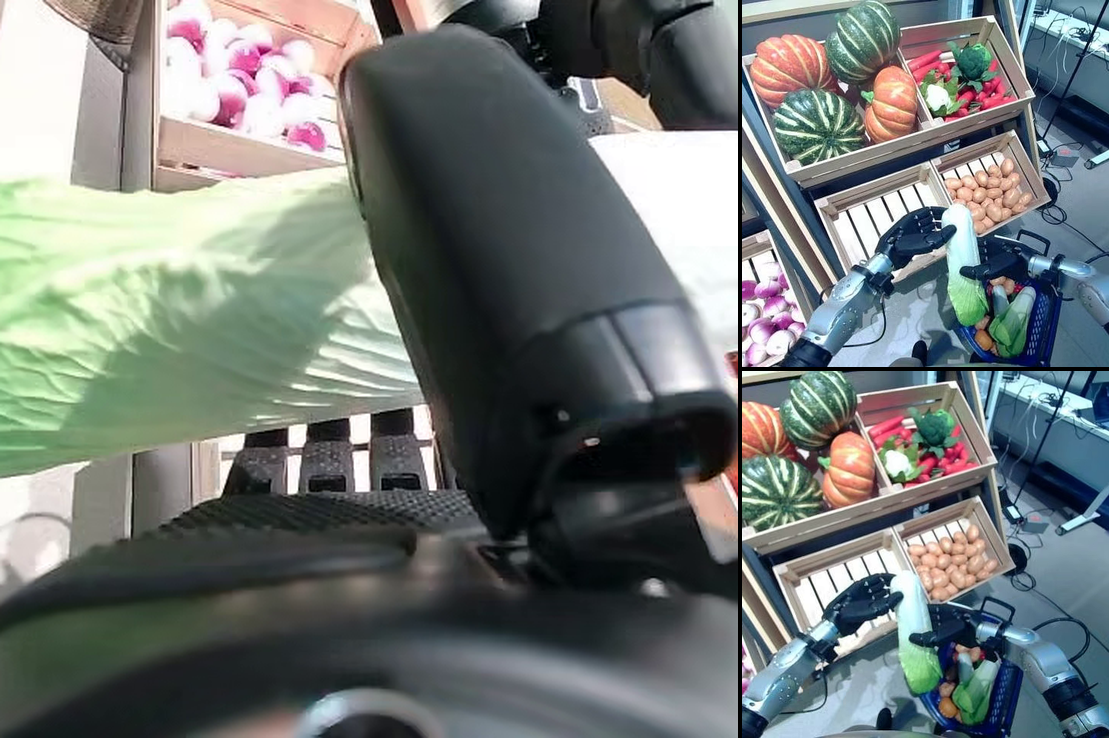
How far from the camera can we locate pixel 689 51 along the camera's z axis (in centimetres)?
13.9

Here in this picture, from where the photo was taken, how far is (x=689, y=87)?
0.139 metres

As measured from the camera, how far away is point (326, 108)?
83.7 centimetres

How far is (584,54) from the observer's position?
0.626 ft

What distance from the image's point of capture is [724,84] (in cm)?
13.6

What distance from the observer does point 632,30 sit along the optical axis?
0.504ft

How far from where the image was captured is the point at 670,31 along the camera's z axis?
0.143 metres

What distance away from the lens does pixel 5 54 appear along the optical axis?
0.958m

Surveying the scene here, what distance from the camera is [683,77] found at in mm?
140
